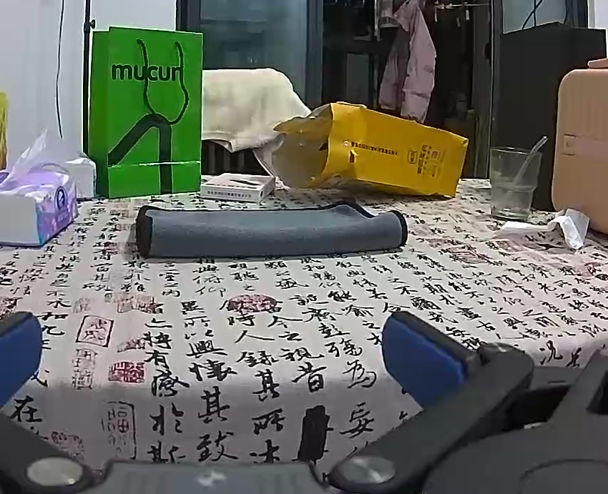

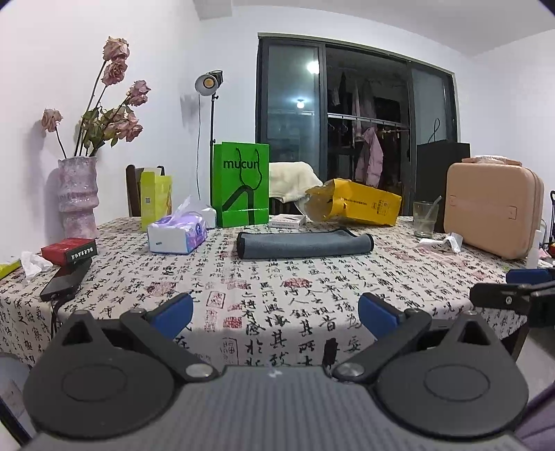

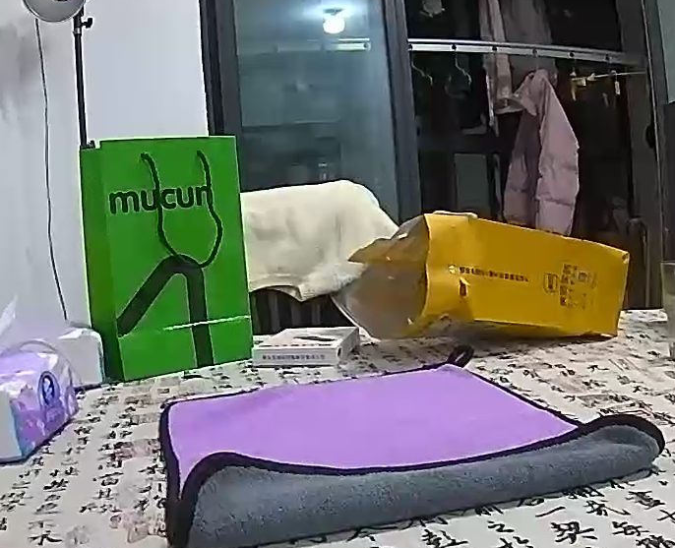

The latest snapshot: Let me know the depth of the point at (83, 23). approx. 200.0 centimetres
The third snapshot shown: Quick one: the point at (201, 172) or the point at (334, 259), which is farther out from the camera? the point at (334, 259)
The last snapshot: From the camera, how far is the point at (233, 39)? approx. 240.3 centimetres
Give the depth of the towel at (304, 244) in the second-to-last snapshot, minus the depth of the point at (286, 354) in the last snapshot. -28.6 centimetres
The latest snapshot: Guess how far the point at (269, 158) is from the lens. approx. 247.7 centimetres
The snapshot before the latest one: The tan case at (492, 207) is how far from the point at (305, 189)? approx. 132.7 centimetres
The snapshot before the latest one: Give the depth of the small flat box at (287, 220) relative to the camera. approx. 82.9 centimetres
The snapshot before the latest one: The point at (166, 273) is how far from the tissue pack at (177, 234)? approx. 11.3 centimetres
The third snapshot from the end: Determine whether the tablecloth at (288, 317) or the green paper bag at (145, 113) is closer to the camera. the tablecloth
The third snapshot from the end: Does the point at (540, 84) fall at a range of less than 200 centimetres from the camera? yes
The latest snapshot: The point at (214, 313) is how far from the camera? approx. 85.5 centimetres
